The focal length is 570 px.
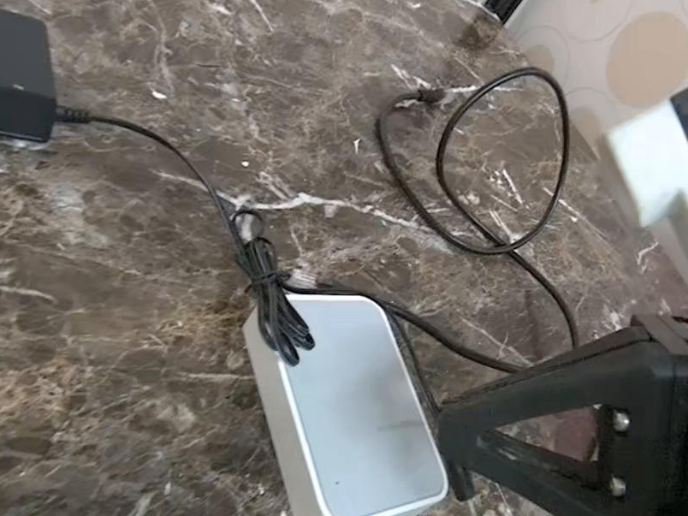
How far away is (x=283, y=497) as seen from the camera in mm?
236

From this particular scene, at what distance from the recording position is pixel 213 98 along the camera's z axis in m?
0.367

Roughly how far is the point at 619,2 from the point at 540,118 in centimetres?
21.4

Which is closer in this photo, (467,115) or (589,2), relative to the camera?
(467,115)

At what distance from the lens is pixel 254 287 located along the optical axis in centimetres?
27.3

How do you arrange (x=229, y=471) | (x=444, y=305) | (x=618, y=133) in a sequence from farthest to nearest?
(x=444, y=305) > (x=229, y=471) > (x=618, y=133)

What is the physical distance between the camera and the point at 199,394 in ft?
0.807

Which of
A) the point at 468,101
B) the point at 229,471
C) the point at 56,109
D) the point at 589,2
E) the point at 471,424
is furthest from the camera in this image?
the point at 589,2

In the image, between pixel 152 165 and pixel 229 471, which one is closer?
pixel 229 471

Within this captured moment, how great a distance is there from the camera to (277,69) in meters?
0.423

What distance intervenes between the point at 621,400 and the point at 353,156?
276 millimetres

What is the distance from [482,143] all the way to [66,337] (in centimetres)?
40.1

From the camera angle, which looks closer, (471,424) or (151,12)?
(471,424)

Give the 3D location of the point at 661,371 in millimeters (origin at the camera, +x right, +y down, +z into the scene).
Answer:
(97, 33, 164)

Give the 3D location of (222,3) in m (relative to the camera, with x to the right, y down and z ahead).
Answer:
(-0.083, -0.165, 0.436)

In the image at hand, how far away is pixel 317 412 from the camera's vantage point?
9.52 inches

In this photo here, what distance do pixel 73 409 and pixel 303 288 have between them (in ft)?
0.413

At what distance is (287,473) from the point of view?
0.237m

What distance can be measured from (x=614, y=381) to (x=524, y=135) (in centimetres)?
46.4

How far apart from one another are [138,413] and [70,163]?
121 mm

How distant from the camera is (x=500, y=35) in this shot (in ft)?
2.433

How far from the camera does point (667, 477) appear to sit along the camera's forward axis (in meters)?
0.165

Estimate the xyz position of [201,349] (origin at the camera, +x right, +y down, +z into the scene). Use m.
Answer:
(-0.061, 0.039, 0.259)
